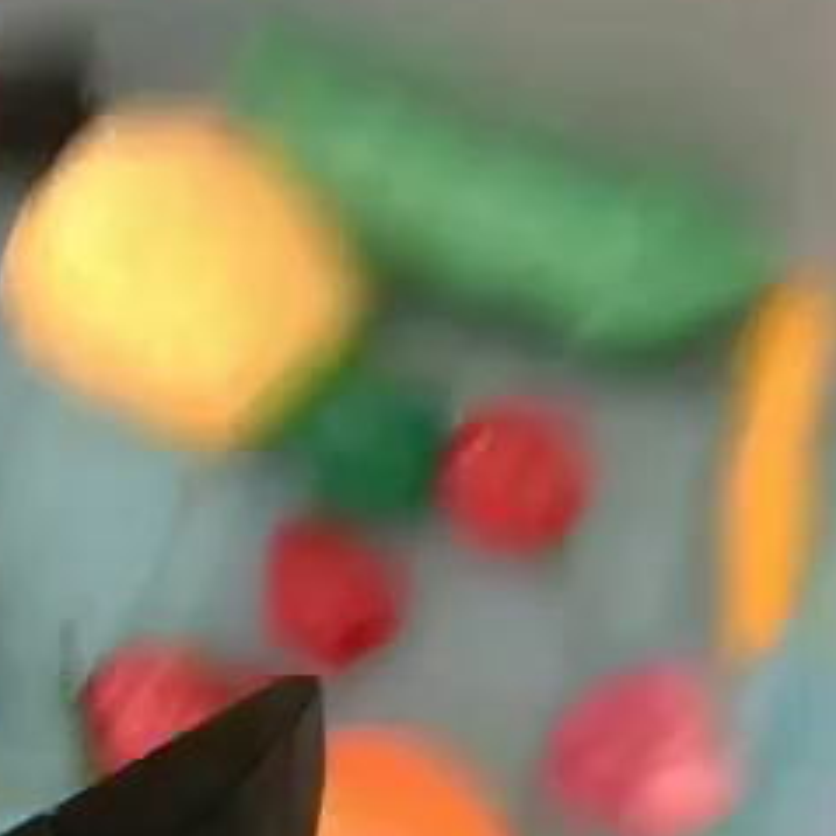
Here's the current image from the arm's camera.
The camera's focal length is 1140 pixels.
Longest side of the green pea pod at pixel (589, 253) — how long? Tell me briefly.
Roughly 8.8cm.
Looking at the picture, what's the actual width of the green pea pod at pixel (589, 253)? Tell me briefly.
Probably around 2.7cm.
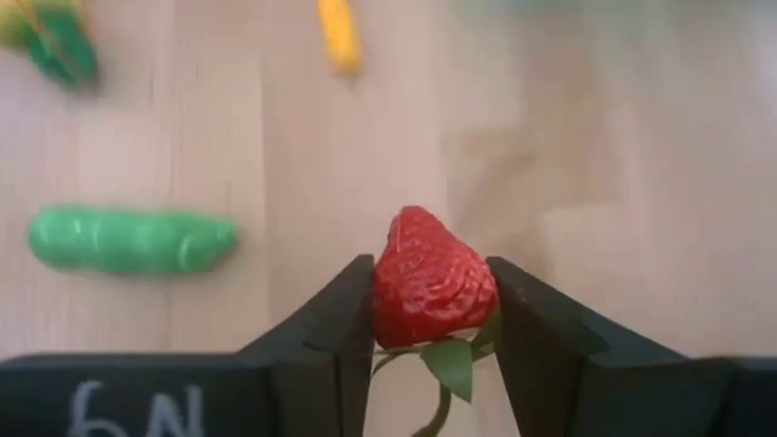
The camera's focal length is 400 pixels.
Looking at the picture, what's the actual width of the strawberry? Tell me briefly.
Probably around 2.7cm.
